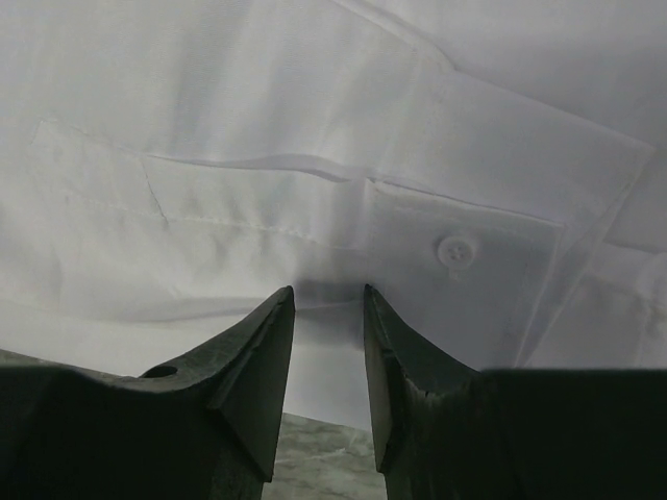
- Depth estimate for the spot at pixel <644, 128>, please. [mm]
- Looks like 116 mm.
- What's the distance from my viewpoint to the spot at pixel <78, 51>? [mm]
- It's roughly 136 mm from the lens.
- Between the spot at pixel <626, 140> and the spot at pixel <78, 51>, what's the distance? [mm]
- Best guess: 175 mm.
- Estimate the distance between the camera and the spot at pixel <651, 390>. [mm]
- Roughly 33 mm.
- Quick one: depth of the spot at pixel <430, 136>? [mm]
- 126 mm or so.
